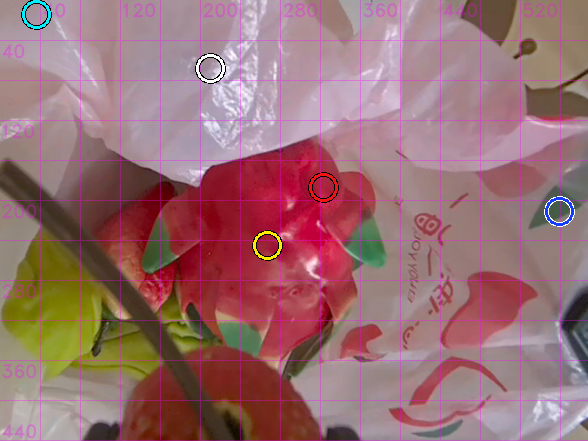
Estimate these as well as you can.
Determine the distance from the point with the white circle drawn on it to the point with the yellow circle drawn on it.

82 millimeters

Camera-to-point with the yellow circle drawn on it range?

217 millimeters

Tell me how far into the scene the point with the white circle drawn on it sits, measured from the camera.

159 millimeters

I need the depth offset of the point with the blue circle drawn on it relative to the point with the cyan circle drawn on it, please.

74 millimeters

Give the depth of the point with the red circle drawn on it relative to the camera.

222 millimeters

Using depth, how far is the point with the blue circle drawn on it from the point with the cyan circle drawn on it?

217 millimeters

